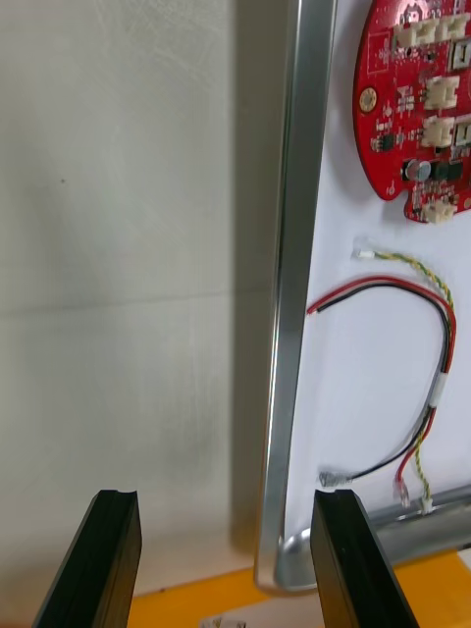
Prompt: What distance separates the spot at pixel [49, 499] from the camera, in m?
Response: 0.185 meters

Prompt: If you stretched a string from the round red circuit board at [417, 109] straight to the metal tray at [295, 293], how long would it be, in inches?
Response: 2.7 inches

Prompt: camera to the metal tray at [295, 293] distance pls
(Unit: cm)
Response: 14.1 centimeters

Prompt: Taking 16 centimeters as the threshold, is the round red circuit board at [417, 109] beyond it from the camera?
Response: No

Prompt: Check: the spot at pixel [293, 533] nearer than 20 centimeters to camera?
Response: No

